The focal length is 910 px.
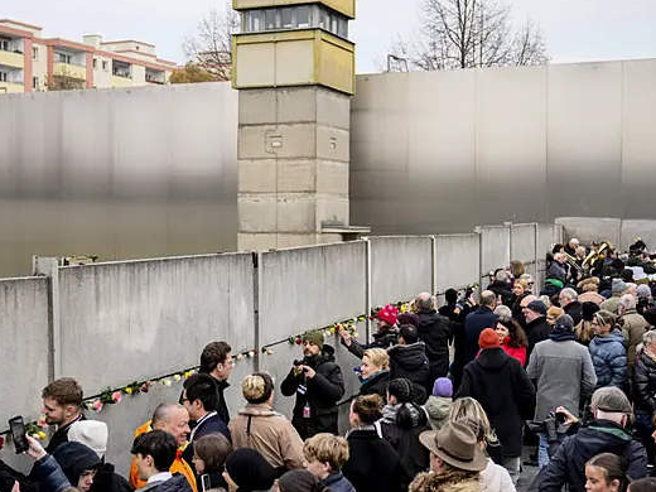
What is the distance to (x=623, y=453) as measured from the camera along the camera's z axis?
572 cm

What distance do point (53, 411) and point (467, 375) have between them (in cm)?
413

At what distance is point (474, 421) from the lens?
524 cm

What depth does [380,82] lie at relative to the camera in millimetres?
28371

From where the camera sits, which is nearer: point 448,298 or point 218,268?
point 218,268

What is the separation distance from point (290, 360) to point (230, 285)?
1.83 m

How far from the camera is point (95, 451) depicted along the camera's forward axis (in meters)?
5.18

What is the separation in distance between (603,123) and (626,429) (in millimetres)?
22026

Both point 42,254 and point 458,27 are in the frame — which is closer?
point 42,254

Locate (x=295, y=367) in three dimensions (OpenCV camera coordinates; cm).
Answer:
(-29, 110, 820)

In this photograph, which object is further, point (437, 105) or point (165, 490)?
point (437, 105)

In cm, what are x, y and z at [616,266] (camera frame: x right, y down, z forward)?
(511, 37, 1636)

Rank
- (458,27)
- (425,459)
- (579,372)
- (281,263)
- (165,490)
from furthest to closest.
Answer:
1. (458,27)
2. (281,263)
3. (579,372)
4. (425,459)
5. (165,490)

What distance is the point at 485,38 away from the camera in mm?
43171

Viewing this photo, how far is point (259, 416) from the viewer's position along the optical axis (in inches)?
243

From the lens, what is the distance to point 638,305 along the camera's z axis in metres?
11.2

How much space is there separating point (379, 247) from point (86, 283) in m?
6.88

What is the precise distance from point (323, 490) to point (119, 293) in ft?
12.1

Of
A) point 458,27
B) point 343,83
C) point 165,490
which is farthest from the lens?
point 458,27

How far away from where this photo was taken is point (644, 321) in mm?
9957

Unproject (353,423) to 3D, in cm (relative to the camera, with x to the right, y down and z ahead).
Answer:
(17, 116, 594)

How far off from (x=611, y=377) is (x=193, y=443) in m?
5.19

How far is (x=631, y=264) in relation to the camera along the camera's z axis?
54.7 feet
